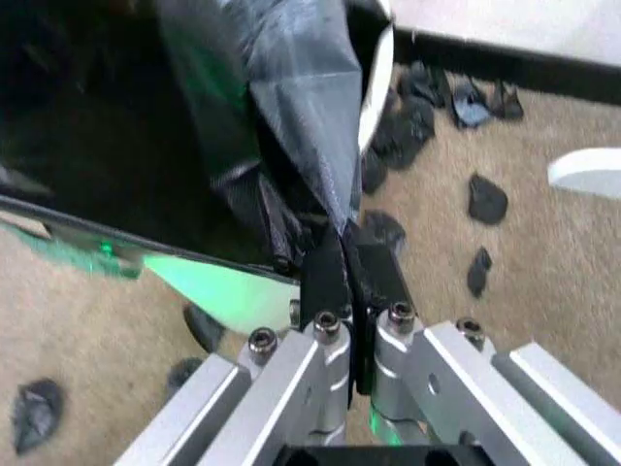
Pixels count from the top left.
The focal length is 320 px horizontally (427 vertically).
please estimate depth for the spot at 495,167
492mm
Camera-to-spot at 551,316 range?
412mm
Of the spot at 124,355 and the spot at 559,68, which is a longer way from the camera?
the spot at 559,68
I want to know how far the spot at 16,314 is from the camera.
428mm
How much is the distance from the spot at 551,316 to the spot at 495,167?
181mm
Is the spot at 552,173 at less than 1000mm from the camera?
yes
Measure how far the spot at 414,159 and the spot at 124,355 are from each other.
465mm
